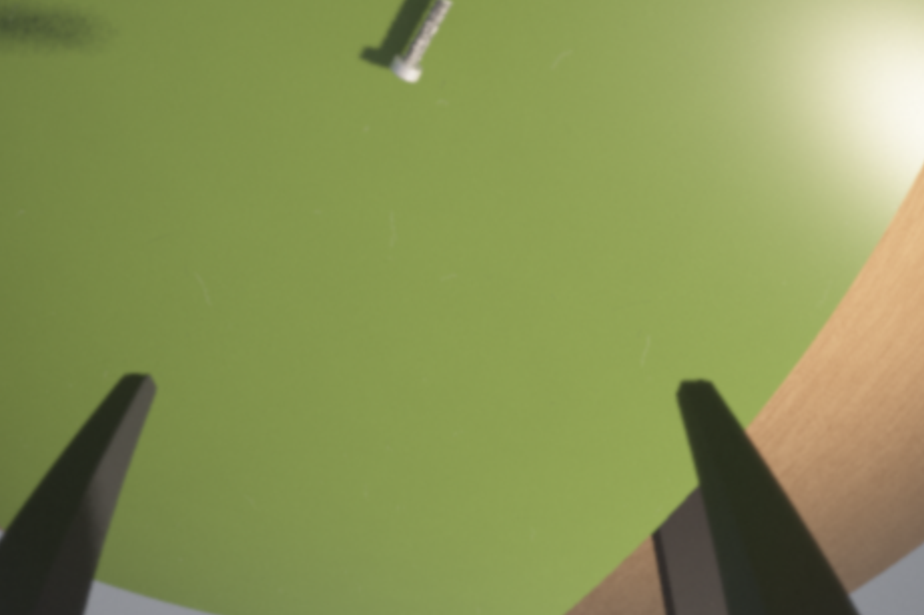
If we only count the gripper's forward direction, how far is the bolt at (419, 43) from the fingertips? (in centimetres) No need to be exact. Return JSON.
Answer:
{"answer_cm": 11}
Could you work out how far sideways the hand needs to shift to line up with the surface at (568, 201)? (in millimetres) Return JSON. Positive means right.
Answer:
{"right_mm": 49}
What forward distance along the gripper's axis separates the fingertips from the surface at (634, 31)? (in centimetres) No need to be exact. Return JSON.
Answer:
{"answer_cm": 11}
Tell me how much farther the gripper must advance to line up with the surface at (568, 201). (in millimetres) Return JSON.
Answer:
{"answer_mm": 114}
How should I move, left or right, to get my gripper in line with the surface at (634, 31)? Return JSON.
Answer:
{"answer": "right"}
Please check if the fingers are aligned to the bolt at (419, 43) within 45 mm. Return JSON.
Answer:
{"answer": true}
